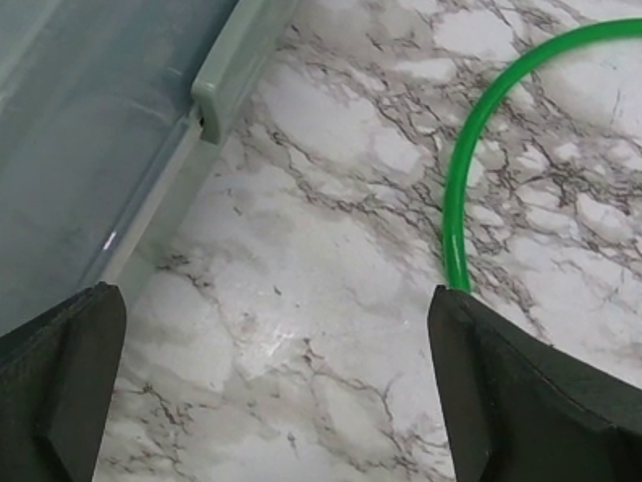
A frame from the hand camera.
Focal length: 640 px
1. What's the depth of point (41, 46) in this frame? Use meters.
0.181
2. depth of point (338, 181)
Use meters.
0.392
3. Looking at this photo, would you say point (361, 181) is nearer to the camera than point (178, 10)?
no
4. Is point (287, 390) less than 0.21 m from the camera?
no
